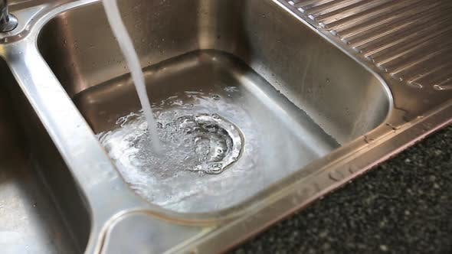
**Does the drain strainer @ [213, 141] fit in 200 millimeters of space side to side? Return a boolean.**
true

